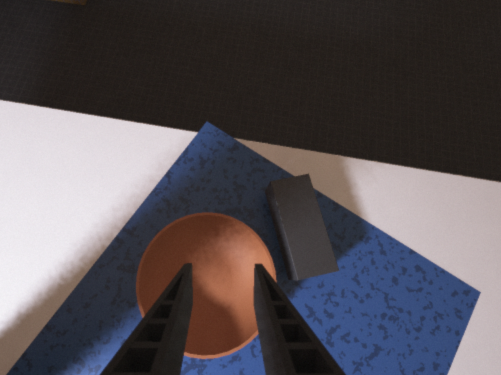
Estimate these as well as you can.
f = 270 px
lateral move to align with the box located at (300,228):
Right by 86 millimeters
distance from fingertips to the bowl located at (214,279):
231 millimeters
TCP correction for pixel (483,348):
Right by 299 millimeters, down by 178 millimeters
